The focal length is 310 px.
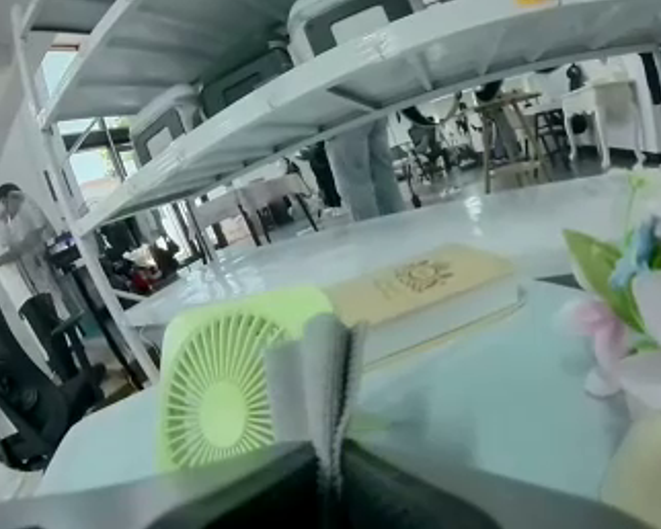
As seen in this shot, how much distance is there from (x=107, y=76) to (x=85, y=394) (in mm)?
1234

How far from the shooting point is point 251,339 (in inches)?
6.35

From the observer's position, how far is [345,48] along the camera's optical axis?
442mm

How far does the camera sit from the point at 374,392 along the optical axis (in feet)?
0.831

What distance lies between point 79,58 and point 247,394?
104.9 cm

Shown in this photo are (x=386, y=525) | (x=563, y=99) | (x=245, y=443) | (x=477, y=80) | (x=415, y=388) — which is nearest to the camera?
(x=386, y=525)

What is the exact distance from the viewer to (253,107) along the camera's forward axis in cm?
53.5

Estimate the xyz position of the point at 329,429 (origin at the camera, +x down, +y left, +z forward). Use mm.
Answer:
(54, 0, 93)

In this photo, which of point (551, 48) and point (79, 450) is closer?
point (79, 450)

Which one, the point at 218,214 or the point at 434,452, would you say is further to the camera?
the point at 218,214

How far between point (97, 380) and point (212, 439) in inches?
57.40

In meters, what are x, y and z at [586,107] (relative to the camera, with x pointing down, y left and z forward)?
(-1.680, -2.645, 2.509)

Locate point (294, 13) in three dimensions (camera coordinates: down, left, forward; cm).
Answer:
(-58.3, 8.1, 60.8)

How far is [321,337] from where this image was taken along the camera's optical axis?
0.107 m

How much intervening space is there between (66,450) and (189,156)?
1.931 feet

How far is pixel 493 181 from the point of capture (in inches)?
76.70

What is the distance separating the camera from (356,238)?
36.45 inches

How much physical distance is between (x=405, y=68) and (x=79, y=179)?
4.873m

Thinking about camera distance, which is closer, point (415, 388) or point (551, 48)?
point (415, 388)

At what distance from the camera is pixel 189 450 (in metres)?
0.151

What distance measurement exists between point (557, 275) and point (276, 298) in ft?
1.604

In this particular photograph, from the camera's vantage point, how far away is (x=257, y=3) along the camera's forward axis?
799 mm

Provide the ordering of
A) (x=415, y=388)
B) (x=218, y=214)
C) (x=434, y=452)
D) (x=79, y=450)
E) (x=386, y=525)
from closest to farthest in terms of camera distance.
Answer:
(x=386, y=525) < (x=434, y=452) < (x=415, y=388) < (x=79, y=450) < (x=218, y=214)
